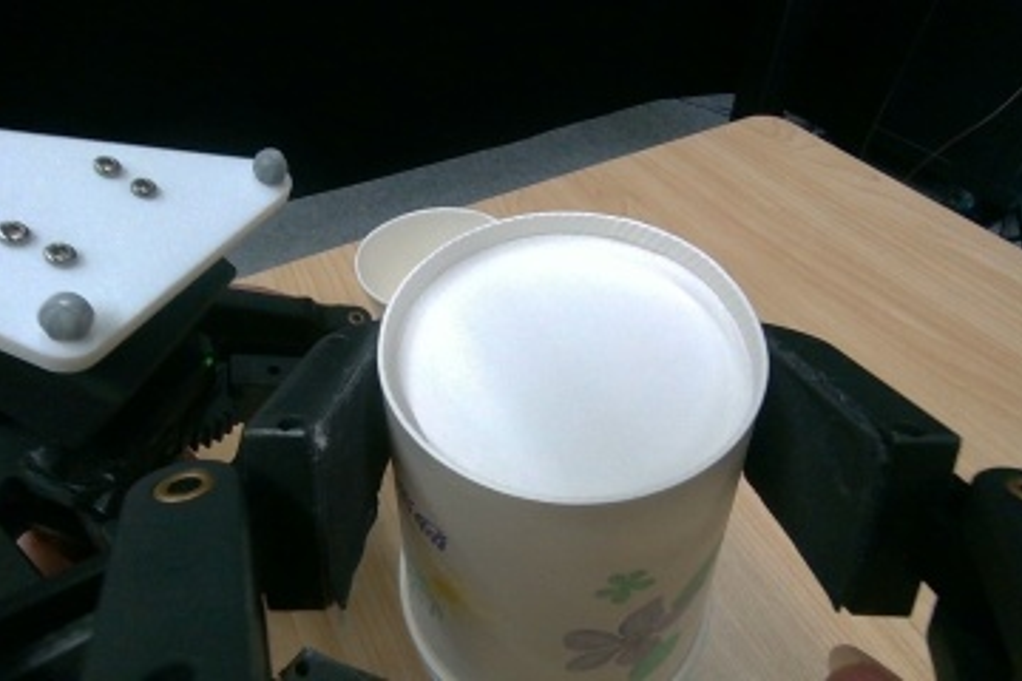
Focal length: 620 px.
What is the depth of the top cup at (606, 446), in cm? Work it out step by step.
Actual size ~ 4.6 cm
Edge pixels: (393, 446), (748, 446)
Size in pixels = 748 - 393 = 355 px
Depth = focal length * actual size / size in pixels = 620 * 4.6 / 355 = 8.0 cm
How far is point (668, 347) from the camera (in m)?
0.088
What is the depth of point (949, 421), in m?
0.297
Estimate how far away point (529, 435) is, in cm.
7.9
